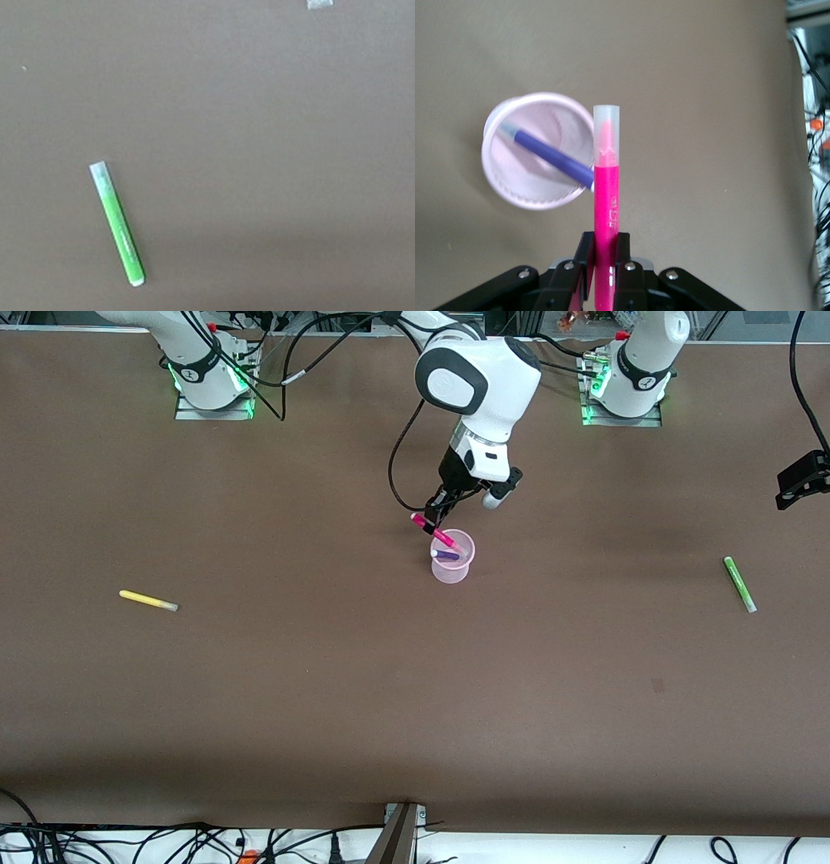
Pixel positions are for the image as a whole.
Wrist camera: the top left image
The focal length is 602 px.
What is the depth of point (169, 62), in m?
0.583
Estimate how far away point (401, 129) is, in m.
0.582
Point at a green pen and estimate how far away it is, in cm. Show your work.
Location: (116, 225)
Opposite edges: (97, 163), (140, 286)
Apparent size = √((140 − 97)² + (286 − 163)²) = 130 px
Real size ≈ 13.2 cm
Depth = focal length × real size ÷ apparent size = 602 × 13.2 ÷ 130 = 61.1 cm
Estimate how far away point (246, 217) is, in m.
0.603
